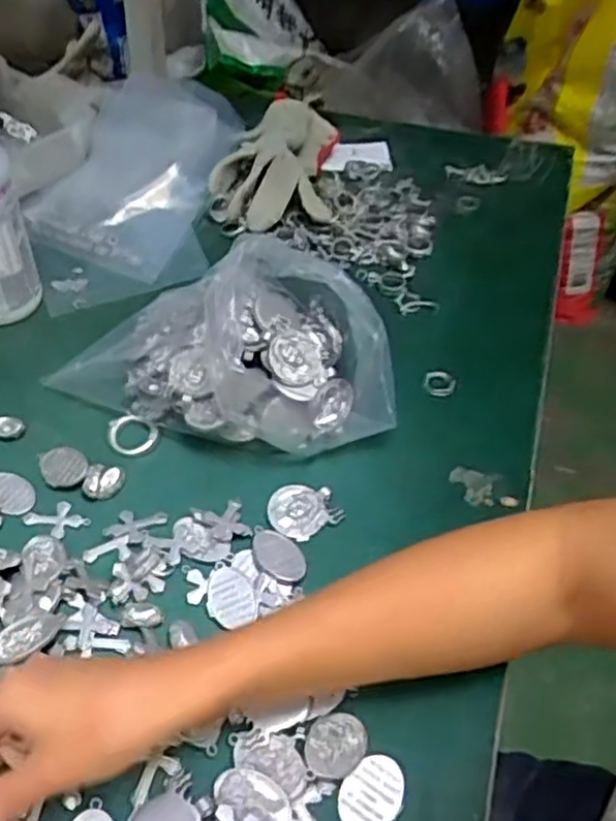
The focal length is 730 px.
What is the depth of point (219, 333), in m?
0.486
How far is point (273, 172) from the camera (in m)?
0.697
